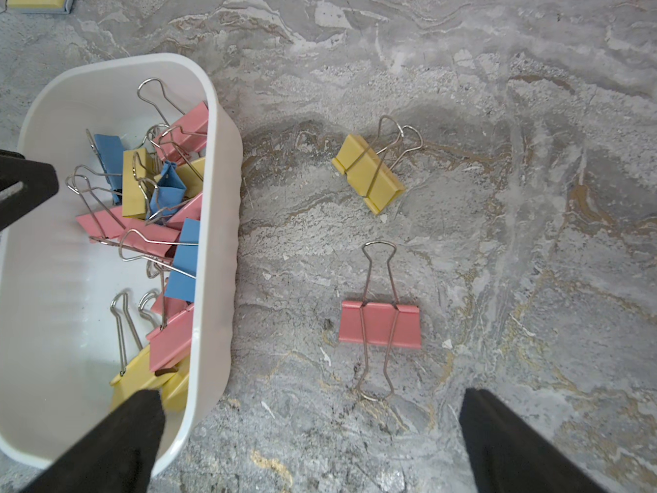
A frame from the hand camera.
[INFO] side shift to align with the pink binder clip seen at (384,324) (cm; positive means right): 4.4
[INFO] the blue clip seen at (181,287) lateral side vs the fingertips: left
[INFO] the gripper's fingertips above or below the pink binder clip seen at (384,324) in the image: below
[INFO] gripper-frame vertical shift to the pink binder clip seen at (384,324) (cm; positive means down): 6.4
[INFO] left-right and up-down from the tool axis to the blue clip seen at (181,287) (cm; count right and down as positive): -9.0, 4.8
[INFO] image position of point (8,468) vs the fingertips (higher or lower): lower
